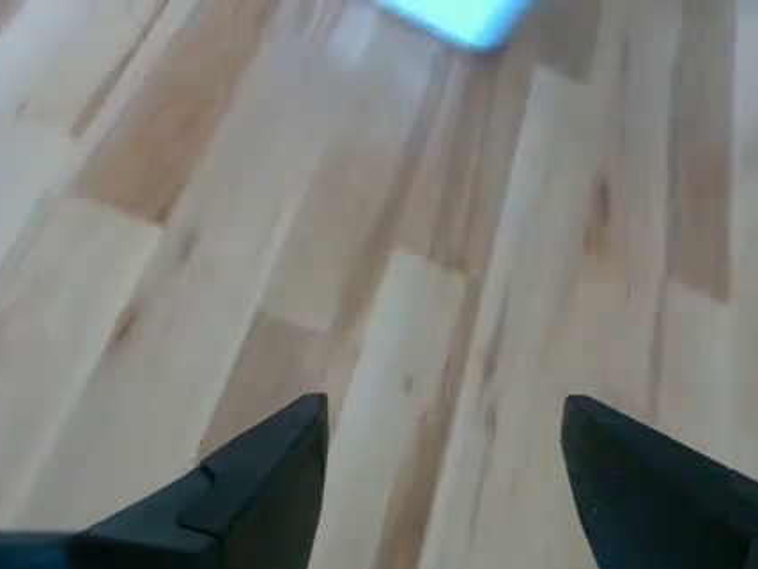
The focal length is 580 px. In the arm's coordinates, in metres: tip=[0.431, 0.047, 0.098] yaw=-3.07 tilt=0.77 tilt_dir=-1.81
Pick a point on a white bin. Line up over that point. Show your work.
White bin: at (475, 29)
Going straight down, the gripper lands at: (348, 485)
Offset right in the picture ≈ 0.055 m
Offset up in the picture ≈ 0.222 m
Picture right, in the arm's axes = (cos(yaw), sin(yaw)) = (cos(-3.07), sin(-3.07)) = (-0.997, -0.072)
Picture up, in the arm's axes = (-sin(yaw), cos(yaw)) = (0.072, -0.997)
Move = offset right × picture right + offset up × picture up = 0.055 × (-0.997, -0.072) + 0.222 × (0.072, -0.997) = (-0.039, -0.225) m
Goal = tip + move = (0.431, 0.047) + (-0.039, -0.225) = (0.392, -0.178) m
Distance to move = √((-0.039)² + (-0.225)²) = 0.228 m
Lined up before moving (within 0.02 m)? 0.228 ≥ 0.02, so no
